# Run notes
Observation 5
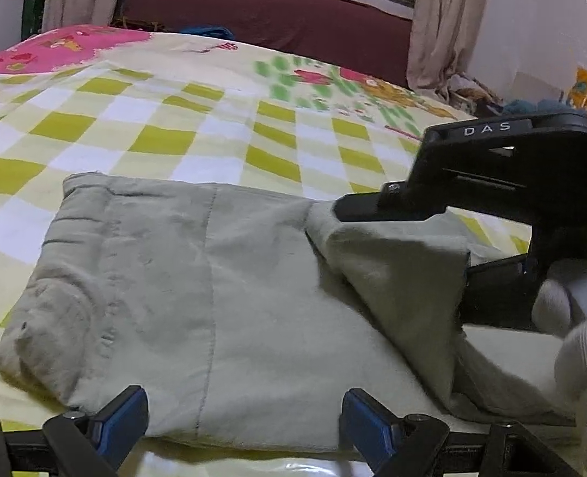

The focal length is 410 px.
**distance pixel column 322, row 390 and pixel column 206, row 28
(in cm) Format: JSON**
{"result_cm": 188.4}

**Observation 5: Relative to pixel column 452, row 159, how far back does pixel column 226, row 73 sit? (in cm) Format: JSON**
{"result_cm": 53.6}

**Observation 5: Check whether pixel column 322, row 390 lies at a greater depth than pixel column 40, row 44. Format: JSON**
{"result": false}

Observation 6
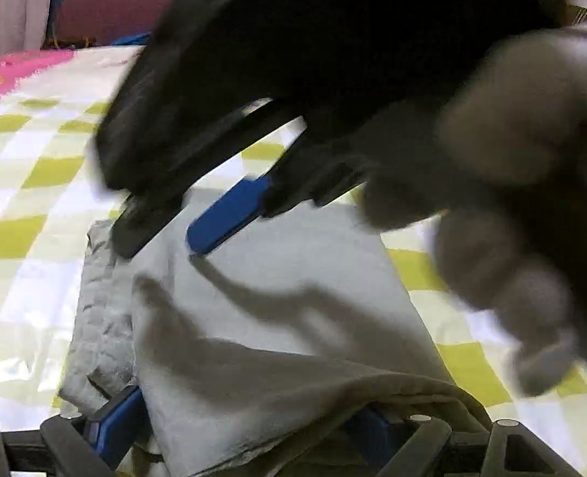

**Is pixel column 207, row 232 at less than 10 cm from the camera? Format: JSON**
{"result": false}

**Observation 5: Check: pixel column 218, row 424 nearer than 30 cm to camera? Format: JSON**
{"result": true}

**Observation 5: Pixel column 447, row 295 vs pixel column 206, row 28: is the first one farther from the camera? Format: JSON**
{"result": false}

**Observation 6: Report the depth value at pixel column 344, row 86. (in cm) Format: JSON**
{"result_cm": 9.7}

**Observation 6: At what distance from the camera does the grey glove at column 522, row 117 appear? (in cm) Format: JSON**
{"result_cm": 6.9}

